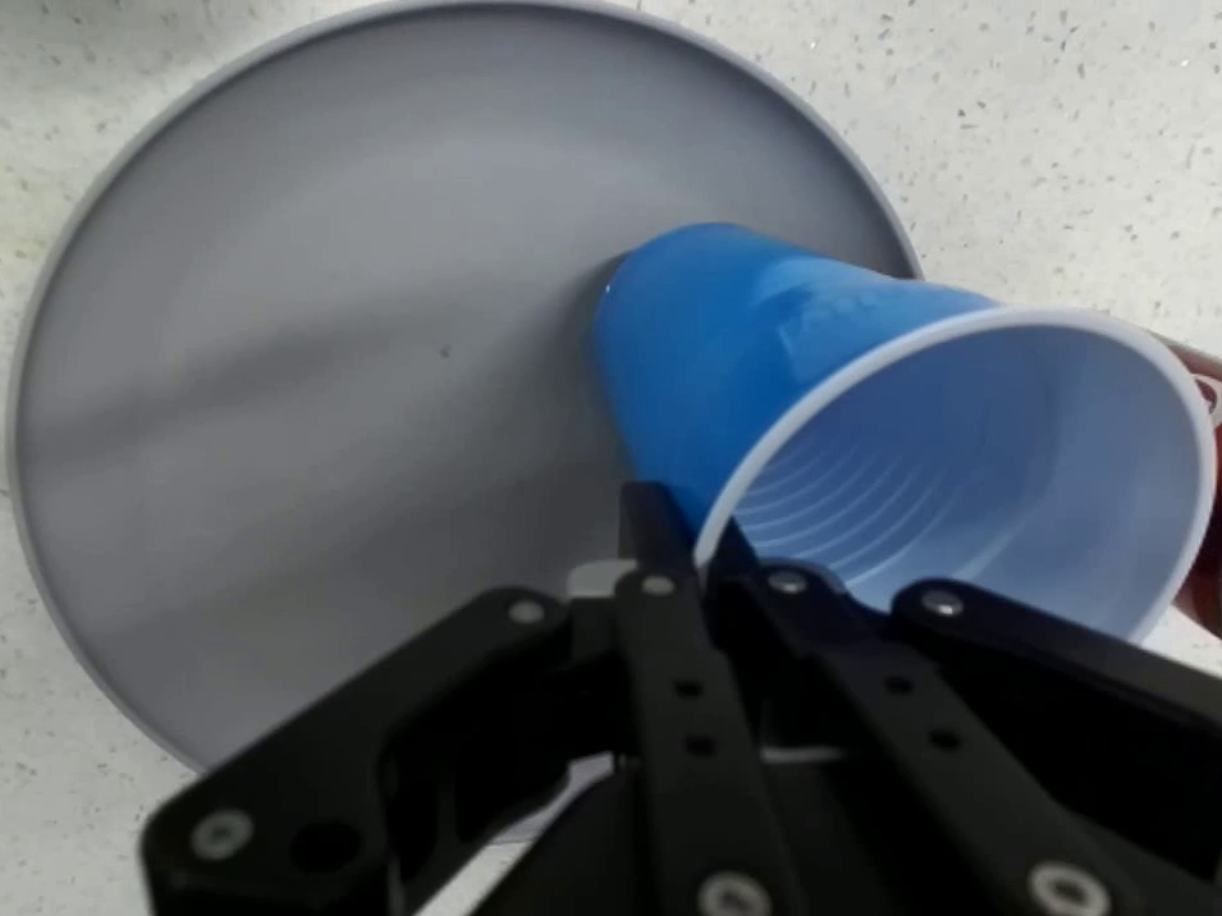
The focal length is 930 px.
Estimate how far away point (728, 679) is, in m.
0.10
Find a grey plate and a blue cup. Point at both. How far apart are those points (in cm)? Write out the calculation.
Grey plate: pixel (314, 447), depth: about 27.2 cm
Blue cup: pixel (928, 431), depth: about 20.3 cm
Offset across the image: about 14.7 cm
Depth offset = 27.2 - 20.3 = 6.9 cm
Distance = sqrt(offset across the image^2 + depth offset^2) = sqrt(14.7^2 + 6.9^2) = 16.2 cm
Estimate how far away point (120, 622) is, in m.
0.28
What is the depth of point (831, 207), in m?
0.25
